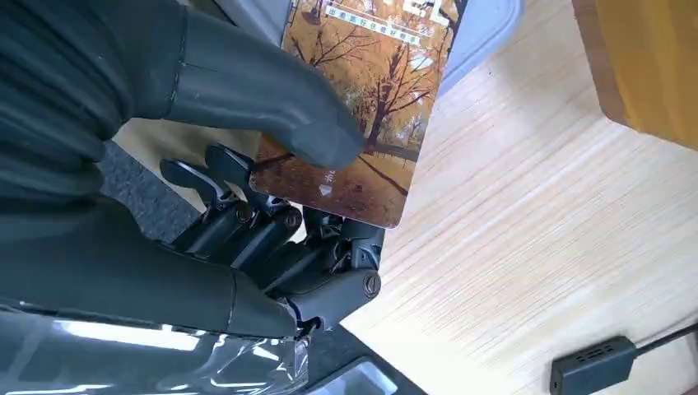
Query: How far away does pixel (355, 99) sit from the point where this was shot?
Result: 12.8 centimeters
